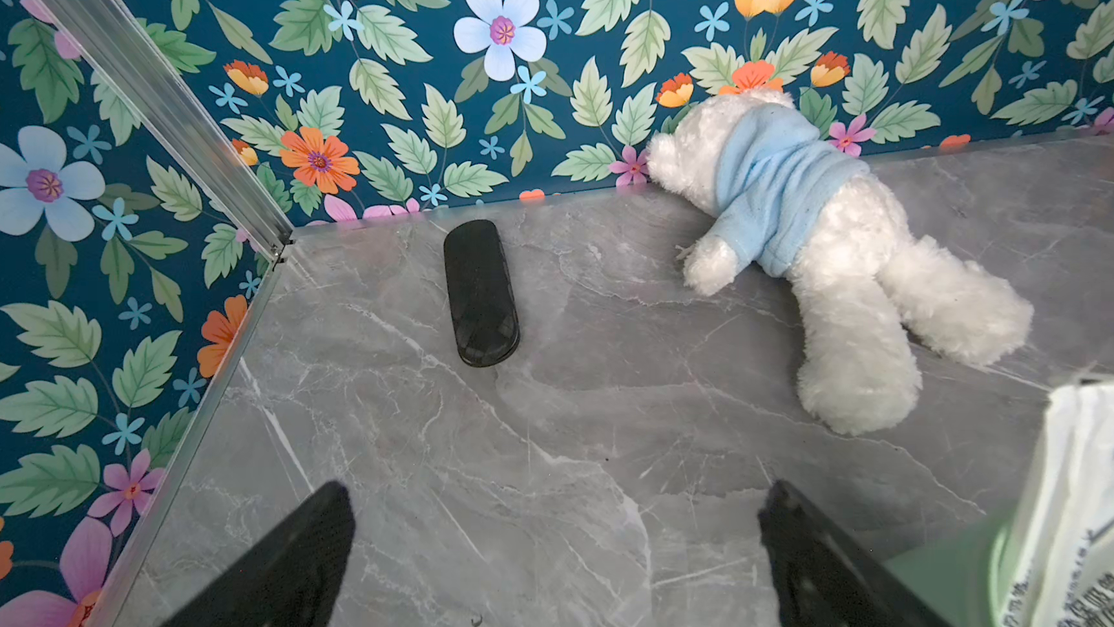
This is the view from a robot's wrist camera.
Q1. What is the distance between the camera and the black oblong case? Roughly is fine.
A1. 40 cm

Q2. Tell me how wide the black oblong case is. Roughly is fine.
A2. 6 cm

